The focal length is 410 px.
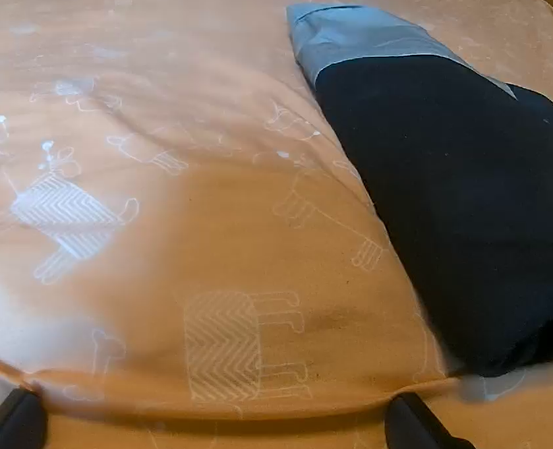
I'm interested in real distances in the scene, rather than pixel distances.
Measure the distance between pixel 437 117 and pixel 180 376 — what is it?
0.585 ft

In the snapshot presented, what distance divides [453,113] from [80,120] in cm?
18.9

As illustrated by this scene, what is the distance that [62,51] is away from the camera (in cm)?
26.6

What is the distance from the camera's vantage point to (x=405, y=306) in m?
0.124

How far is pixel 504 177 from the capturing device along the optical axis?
0.517ft

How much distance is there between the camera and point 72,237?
0.118 metres

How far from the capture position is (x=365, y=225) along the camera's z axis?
151 mm

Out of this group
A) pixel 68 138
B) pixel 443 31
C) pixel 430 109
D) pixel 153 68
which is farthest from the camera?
pixel 443 31

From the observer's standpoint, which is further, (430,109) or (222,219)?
(430,109)

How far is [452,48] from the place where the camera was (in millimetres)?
503

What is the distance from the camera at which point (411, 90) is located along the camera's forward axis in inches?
8.72

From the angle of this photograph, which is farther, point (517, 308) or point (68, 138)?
point (68, 138)

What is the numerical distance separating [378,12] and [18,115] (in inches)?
13.31

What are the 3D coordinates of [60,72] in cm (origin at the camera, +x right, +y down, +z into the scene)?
(-13.5, -10.4, 22.4)

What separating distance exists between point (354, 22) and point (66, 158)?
0.299 meters

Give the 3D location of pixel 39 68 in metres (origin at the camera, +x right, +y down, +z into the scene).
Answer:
(-0.157, -0.114, 0.231)

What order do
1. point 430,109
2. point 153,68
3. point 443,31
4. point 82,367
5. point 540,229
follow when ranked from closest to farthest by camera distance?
point 82,367 → point 540,229 → point 430,109 → point 153,68 → point 443,31

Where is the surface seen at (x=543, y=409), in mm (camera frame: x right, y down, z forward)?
(88, 53, 99)

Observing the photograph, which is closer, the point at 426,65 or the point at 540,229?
the point at 540,229

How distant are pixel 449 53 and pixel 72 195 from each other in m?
0.308

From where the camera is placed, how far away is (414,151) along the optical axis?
7.00 inches

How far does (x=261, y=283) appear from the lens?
0.389 feet

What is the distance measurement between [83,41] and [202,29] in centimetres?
11.3
